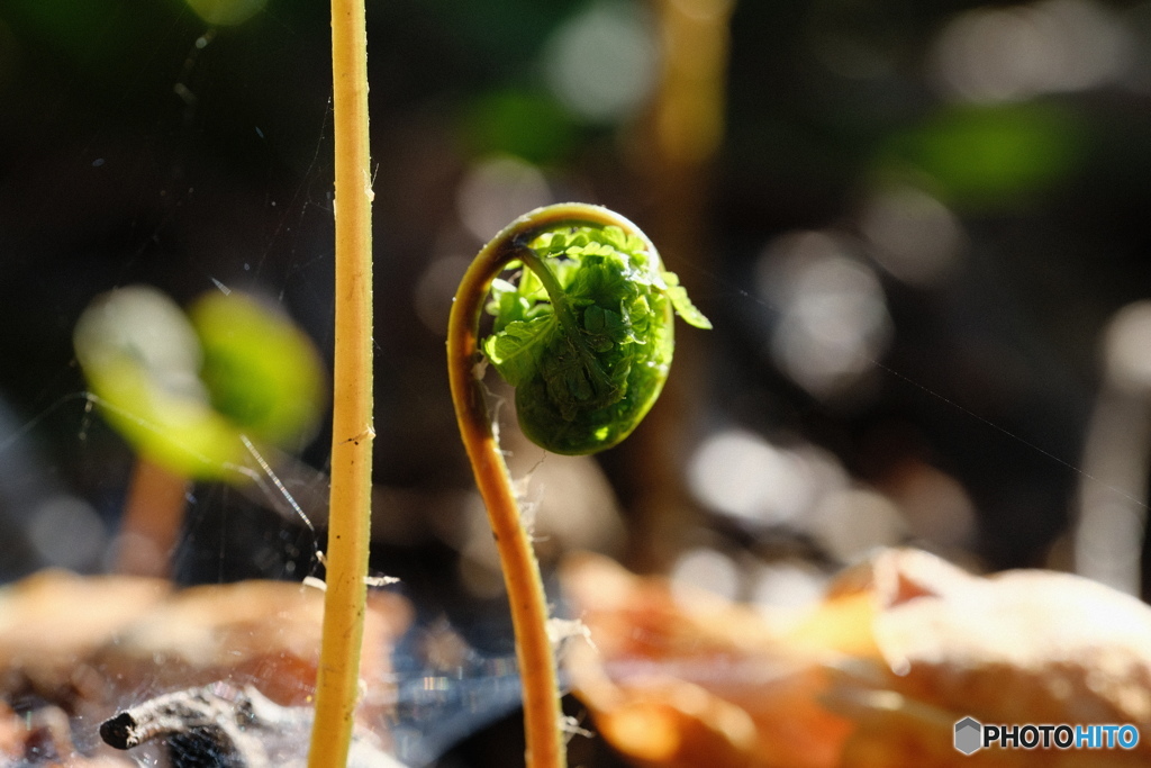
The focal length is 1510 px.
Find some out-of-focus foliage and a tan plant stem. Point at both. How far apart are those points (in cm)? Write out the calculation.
Out-of-focus foliage: pixel (197, 377), depth: about 16.8 cm
Tan plant stem: pixel (151, 520), depth: about 15.1 cm
Difference in the image plane: about 1.4 cm
Depth difference = 16.8 - 15.1 = 1.7 cm
Distance = sqrt(difference in the image plane^2 + depth difference^2) = sqrt(1.4^2 + 1.7^2) = 2.2 cm
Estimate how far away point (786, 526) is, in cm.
20.5
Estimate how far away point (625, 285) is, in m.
0.09
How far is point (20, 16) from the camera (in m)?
0.19
